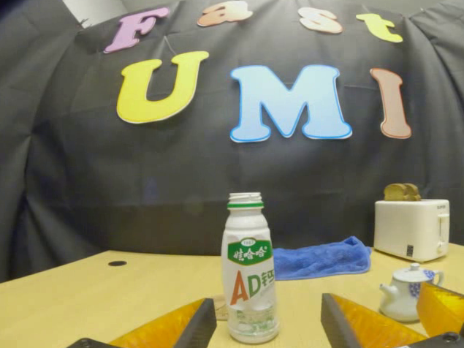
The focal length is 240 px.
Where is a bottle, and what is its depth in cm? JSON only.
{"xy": [248, 260], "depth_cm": 23.1}
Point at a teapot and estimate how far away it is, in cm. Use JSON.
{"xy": [400, 293], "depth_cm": 24.9}
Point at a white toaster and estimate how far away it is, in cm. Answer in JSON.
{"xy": [413, 221], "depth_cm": 49.3}
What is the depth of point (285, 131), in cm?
67.7
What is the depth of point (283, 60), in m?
0.681
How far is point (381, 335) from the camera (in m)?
0.085
